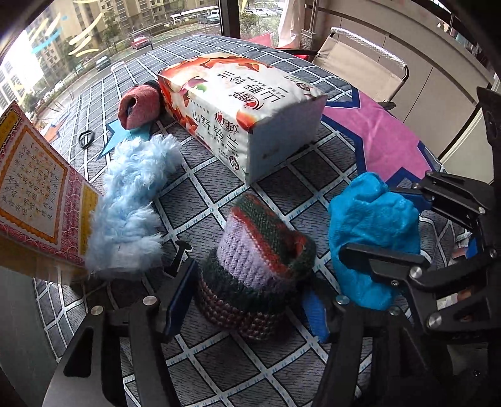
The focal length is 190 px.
(1) With the gripper opened to 0.023 m, will the striped knitted sock at pixel (256, 266) fit between the fingers?
Solution: Nope
(2) Who's farther from the camera here, the rolled red sock at pixel (137, 106) or the large tissue pack?
Solution: The rolled red sock
